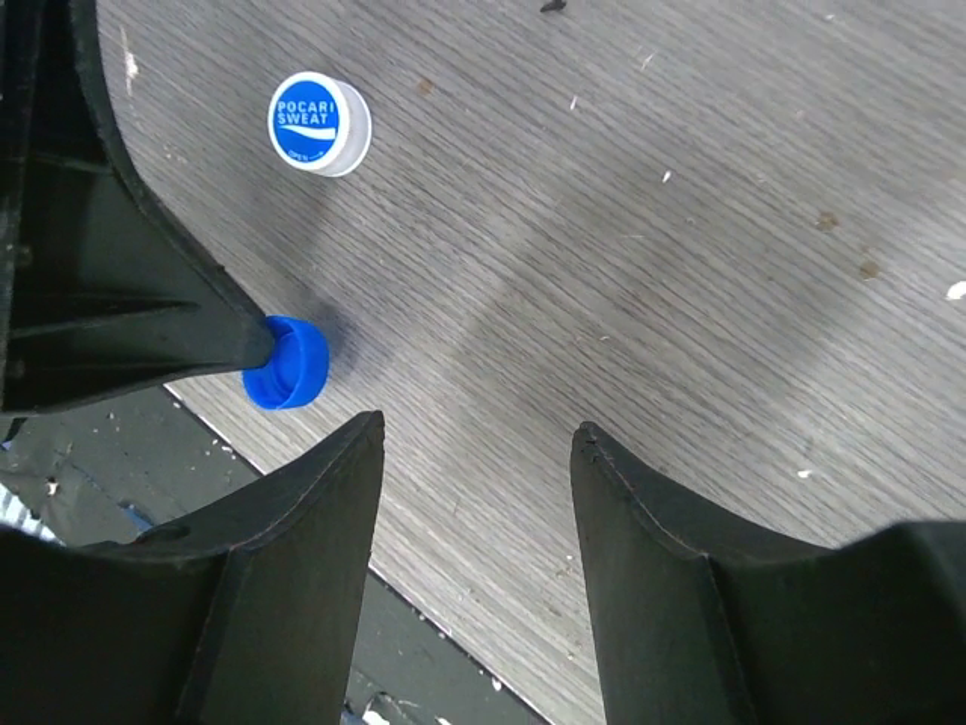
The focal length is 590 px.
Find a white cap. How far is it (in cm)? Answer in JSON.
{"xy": [320, 121], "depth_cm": 18.1}
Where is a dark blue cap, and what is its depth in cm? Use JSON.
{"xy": [293, 378], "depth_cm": 18.9}
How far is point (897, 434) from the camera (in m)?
0.16
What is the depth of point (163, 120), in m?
0.22
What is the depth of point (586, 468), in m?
0.13
